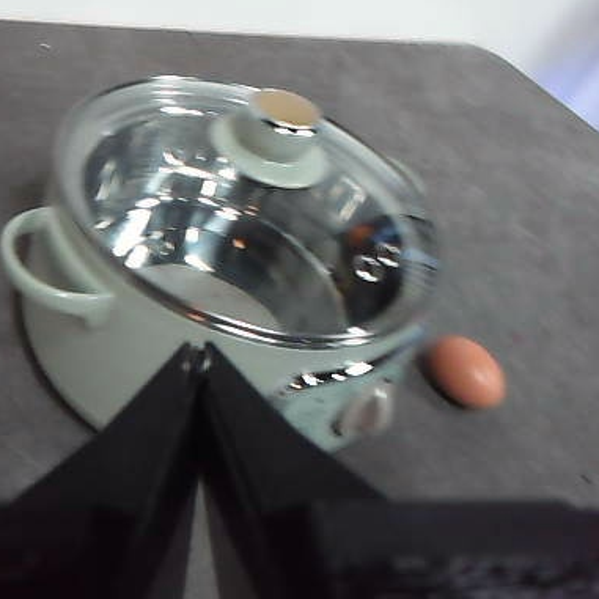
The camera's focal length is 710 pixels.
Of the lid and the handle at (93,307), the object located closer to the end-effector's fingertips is the handle.
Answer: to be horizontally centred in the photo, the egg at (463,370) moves left.
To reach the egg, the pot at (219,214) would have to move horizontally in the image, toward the right.
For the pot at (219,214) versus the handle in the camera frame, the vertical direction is up.
